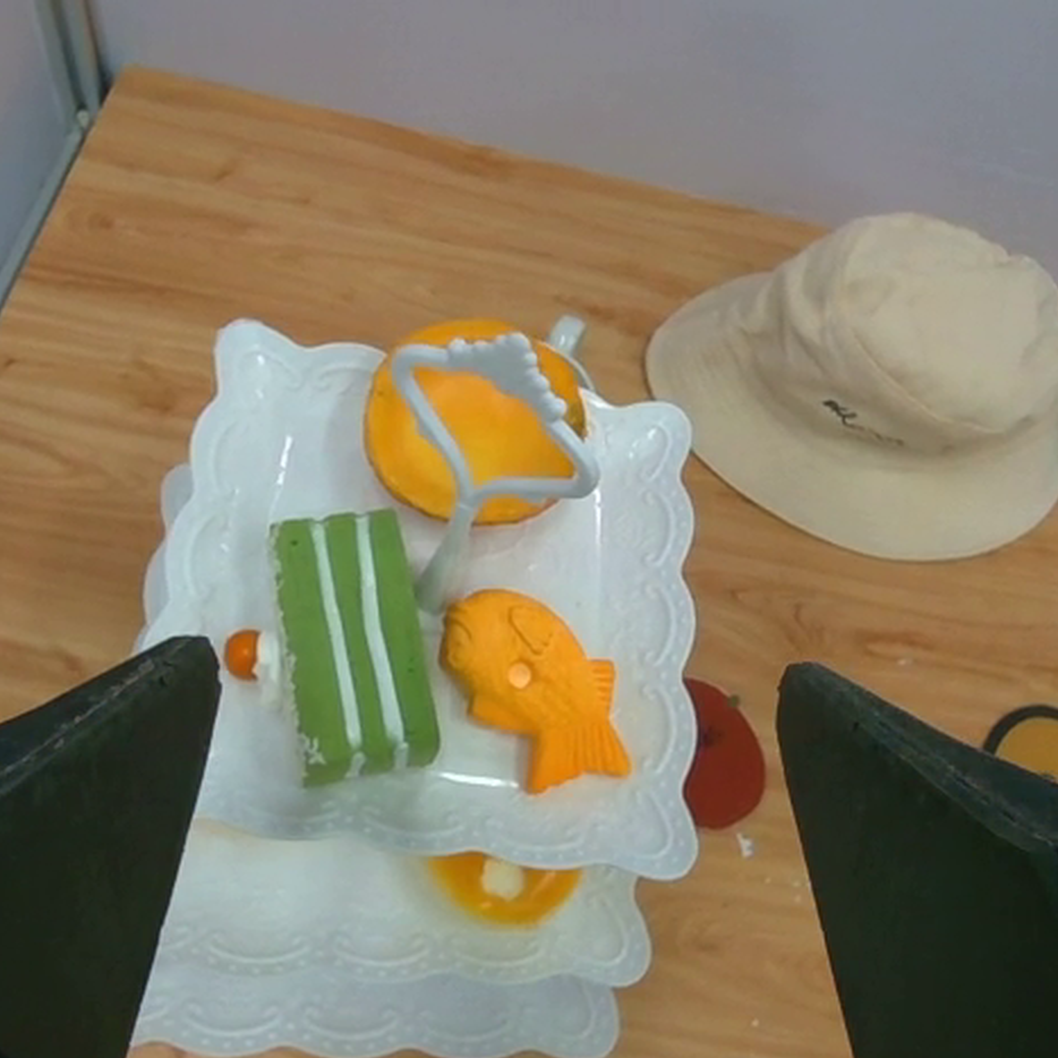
Which is smaller in the real world: the cake slice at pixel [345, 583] or the hat?
the cake slice
left or right: which way does the hat go to reach the cake slice?
left
which direction does the hat need to be dragged to reach the round pastry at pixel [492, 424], right or left?
left
which direction in depth does the hat travel to get to the cake slice: farther from the camera or closer to it?
closer
The round pastry stays where it is. Does the cake slice need to move up or down in the image to get there?
up
depth relative to the camera, the hat vs the round pastry: farther or closer?
farther
